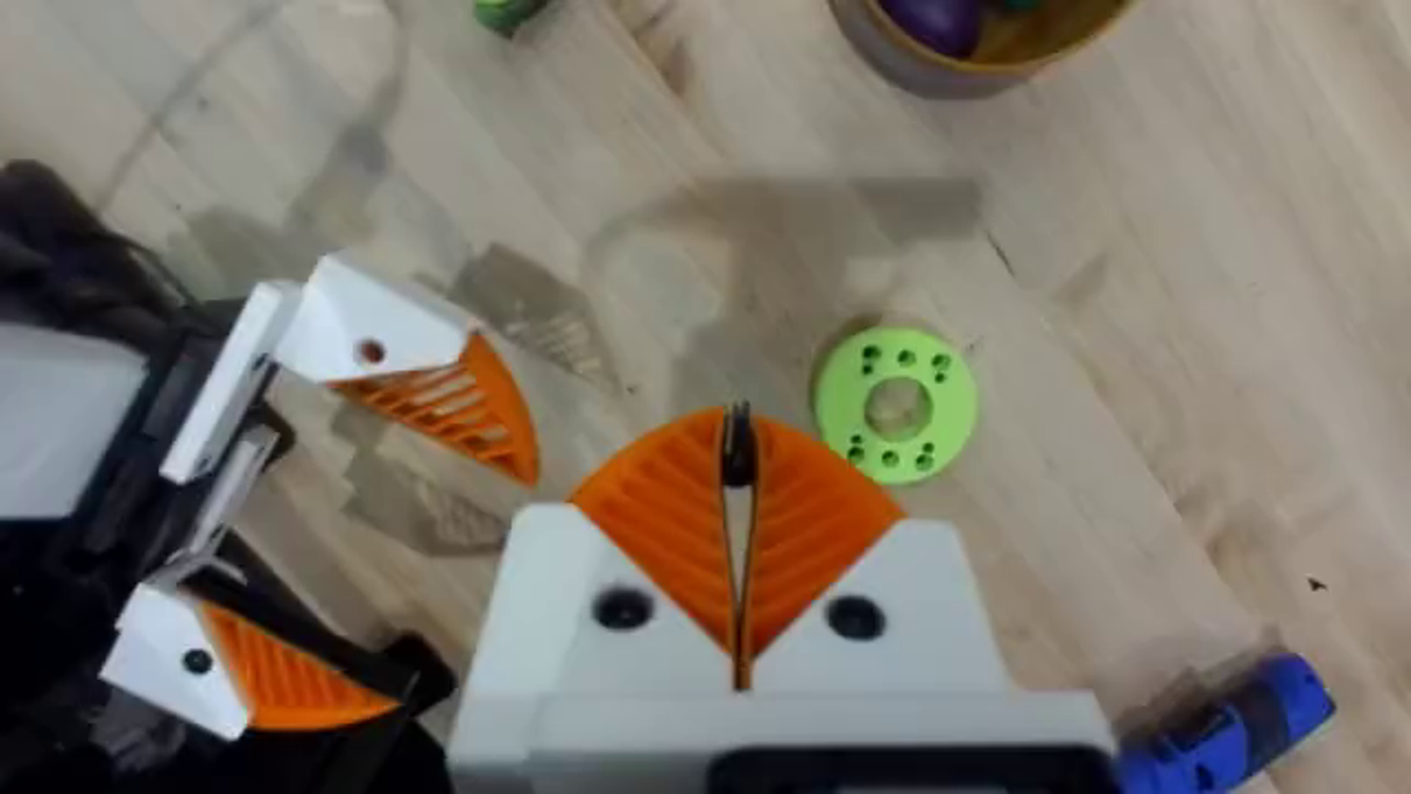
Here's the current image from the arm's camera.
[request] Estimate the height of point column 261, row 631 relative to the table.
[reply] 17.9 cm
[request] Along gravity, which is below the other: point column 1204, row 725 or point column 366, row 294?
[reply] point column 1204, row 725
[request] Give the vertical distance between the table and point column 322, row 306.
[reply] 18.6 cm
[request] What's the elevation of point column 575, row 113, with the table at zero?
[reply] 0.0 cm
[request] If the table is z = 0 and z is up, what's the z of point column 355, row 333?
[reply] 18.5 cm
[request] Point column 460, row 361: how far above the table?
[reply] 18.0 cm
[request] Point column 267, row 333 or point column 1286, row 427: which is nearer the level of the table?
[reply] point column 1286, row 427
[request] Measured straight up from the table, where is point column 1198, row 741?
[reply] 3.0 cm
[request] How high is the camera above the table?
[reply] 44.9 cm
